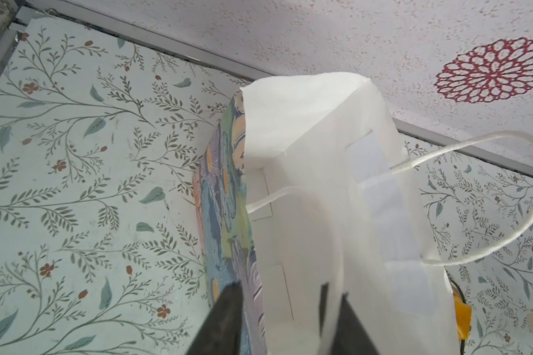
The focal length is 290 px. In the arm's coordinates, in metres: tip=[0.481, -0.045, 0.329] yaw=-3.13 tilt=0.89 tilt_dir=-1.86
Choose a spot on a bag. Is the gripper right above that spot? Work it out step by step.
Bag: pixel (311, 140)
Where the gripper would land: (244, 282)
Error right in the image ~ 0.082 m
Error up in the image ~ 0.114 m
Image right, in the arm's axes = (cos(yaw), sin(yaw)) = (cos(-3.13), sin(-3.13)) = (-1.000, -0.012)
Image up, in the arm's axes = (-sin(yaw), cos(yaw)) = (0.012, -1.000)
Move = error right * image right + error up * image up = 0.082 * (-1.000, -0.012) + 0.114 * (0.012, -1.000) = (-0.081, -0.115) m
Target = tip + move = (0.481, -0.045) + (-0.081, -0.115) = (0.400, -0.160) m
Distance to move = sqrt((-0.081)**2 + (-0.115)**2) = 0.141 m
Lined up (within 0.02 m)? 0.141 >= 0.02, so no
